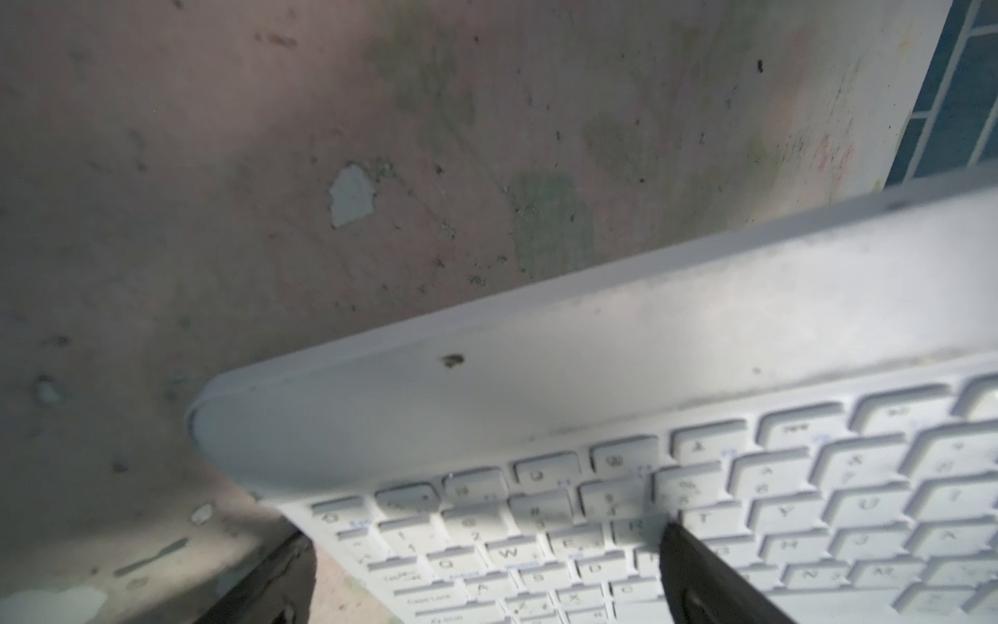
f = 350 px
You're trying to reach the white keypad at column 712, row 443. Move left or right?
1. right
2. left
1
